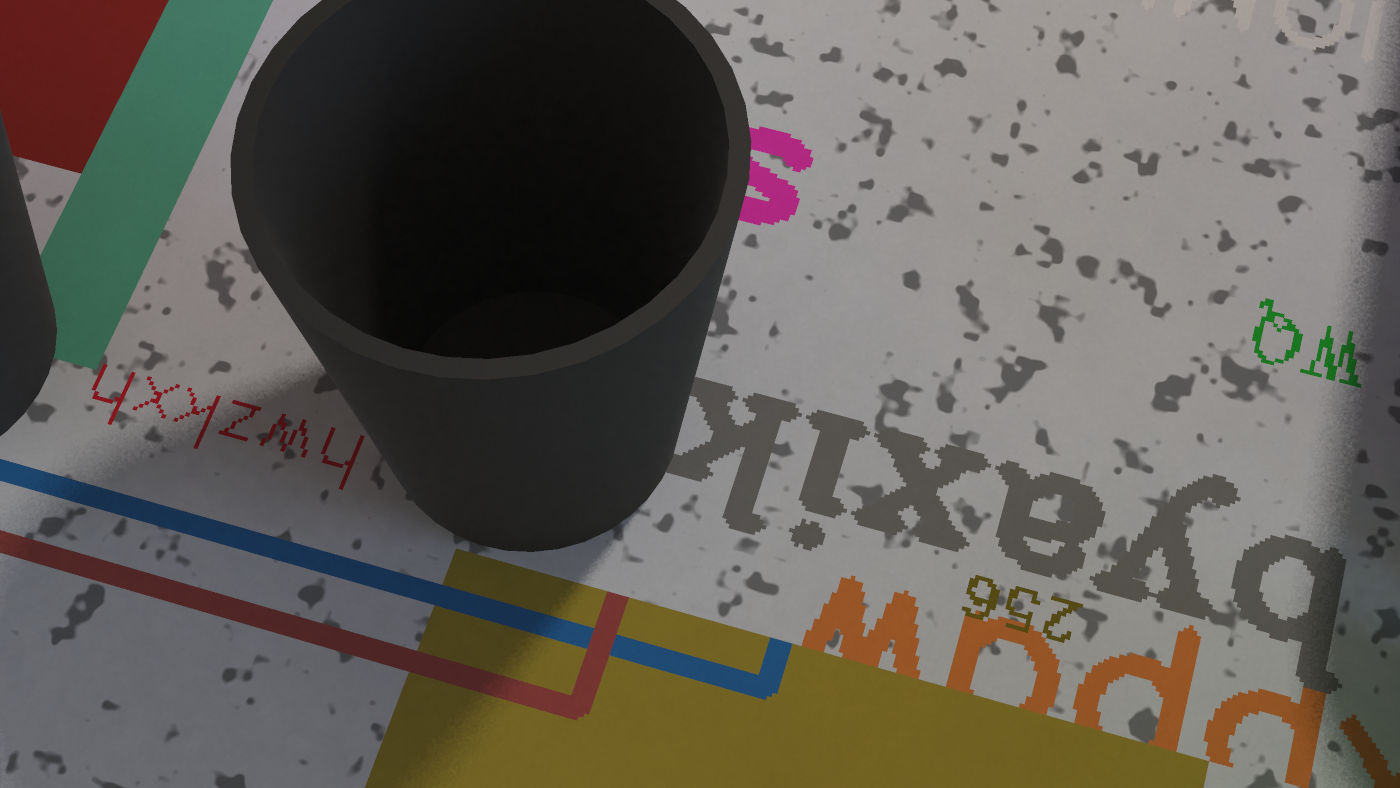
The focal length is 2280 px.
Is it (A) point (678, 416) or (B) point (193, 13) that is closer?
(A) point (678, 416)

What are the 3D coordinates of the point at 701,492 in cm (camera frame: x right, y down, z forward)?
(0.0, 1.6, 37.4)

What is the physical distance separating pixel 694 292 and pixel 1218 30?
0.524ft

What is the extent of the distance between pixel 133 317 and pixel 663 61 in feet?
0.384

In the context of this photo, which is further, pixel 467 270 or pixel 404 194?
pixel 467 270

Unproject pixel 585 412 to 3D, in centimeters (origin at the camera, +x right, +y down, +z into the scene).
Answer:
(-1.6, 0.3, 31.2)

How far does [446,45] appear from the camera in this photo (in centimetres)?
33.6

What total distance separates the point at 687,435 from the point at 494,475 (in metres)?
0.056

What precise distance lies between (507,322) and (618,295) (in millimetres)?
20

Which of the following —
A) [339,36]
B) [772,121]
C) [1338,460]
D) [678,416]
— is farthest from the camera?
[772,121]

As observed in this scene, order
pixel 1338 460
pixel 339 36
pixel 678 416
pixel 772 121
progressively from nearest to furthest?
pixel 339 36 → pixel 678 416 → pixel 1338 460 → pixel 772 121

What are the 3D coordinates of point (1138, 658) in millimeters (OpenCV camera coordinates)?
(70, 42, 361)

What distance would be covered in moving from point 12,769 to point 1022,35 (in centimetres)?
21.6

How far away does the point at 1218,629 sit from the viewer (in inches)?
14.30

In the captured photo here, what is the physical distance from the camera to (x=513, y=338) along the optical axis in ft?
1.257

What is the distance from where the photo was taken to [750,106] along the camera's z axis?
1.342 ft

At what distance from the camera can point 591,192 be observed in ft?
1.188

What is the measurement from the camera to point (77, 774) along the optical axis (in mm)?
353

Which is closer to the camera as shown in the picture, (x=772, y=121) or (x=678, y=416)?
(x=678, y=416)

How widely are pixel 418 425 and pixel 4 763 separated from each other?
0.095m

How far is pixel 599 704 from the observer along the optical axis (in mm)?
358

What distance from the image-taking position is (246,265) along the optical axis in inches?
15.53

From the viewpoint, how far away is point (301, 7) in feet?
1.376
